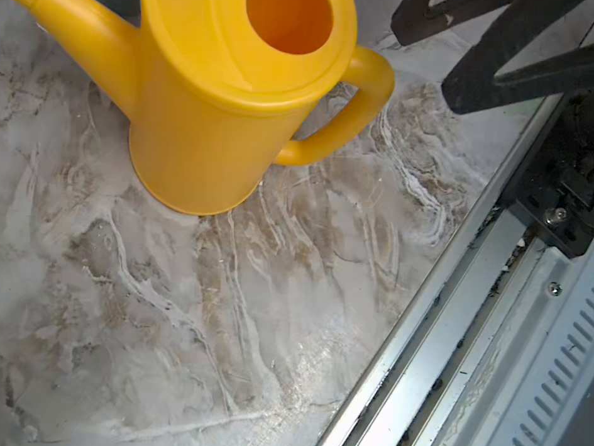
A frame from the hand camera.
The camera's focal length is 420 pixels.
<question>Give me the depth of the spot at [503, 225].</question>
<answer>~37.8 cm</answer>
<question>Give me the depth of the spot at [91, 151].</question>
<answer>~25.9 cm</answer>
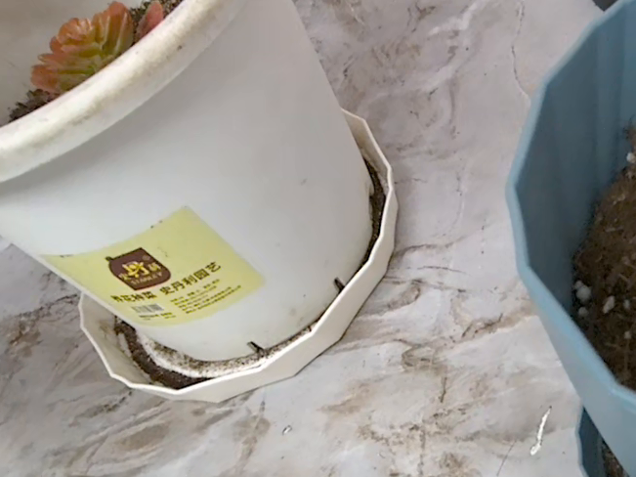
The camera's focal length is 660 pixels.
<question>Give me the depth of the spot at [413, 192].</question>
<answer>~33.3 cm</answer>
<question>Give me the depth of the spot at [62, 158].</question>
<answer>~20.6 cm</answer>
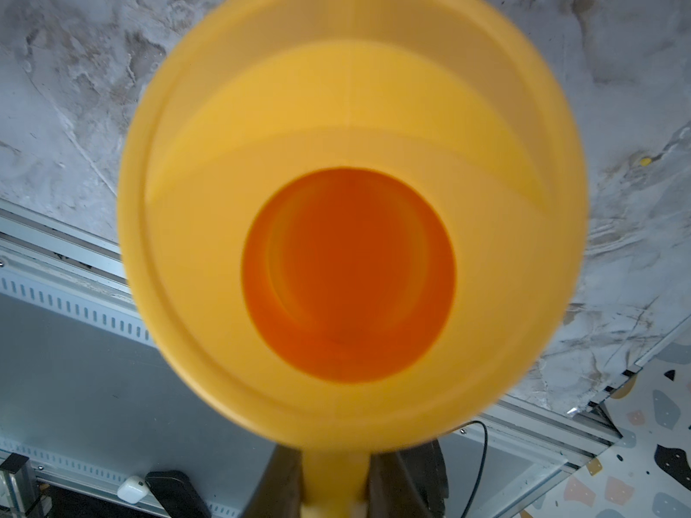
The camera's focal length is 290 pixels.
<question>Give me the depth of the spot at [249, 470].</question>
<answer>~48.4 cm</answer>
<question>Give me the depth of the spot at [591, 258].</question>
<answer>~29.0 cm</answer>
